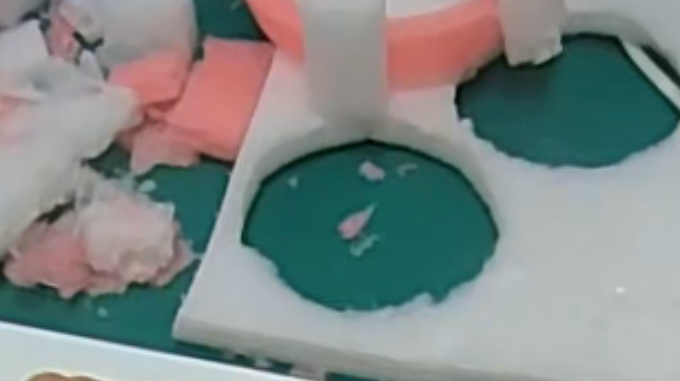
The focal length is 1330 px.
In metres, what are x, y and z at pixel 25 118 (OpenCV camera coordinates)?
(-0.104, -0.024, 0.436)

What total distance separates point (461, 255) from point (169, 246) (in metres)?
0.094

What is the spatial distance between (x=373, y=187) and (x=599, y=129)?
8.4cm

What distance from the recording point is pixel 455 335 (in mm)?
393

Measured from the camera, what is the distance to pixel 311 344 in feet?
1.297

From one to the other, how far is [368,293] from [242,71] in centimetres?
11.2

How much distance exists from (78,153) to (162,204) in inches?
1.28

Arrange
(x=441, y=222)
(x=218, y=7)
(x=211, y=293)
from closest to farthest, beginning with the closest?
(x=211, y=293) → (x=441, y=222) → (x=218, y=7)

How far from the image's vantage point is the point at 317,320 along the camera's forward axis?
1.303ft

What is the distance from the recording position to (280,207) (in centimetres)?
44.9

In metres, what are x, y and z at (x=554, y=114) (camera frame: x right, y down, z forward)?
(0.076, -0.027, 0.476)

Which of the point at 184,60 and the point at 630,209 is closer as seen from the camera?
the point at 630,209

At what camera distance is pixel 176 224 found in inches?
17.23

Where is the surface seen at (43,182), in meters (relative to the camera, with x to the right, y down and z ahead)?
(-0.096, -0.002, 0.425)

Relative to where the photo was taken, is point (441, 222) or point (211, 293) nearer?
point (211, 293)

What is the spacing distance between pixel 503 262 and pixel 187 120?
0.414 ft

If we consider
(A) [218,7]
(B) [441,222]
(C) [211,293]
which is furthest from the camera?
(A) [218,7]

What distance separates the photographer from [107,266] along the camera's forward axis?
1.393 ft

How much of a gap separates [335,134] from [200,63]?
6.6 centimetres

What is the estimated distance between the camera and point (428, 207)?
17.54 inches

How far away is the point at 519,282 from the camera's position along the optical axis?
40.3cm

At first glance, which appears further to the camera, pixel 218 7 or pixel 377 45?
pixel 218 7

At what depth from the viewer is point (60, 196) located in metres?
0.432
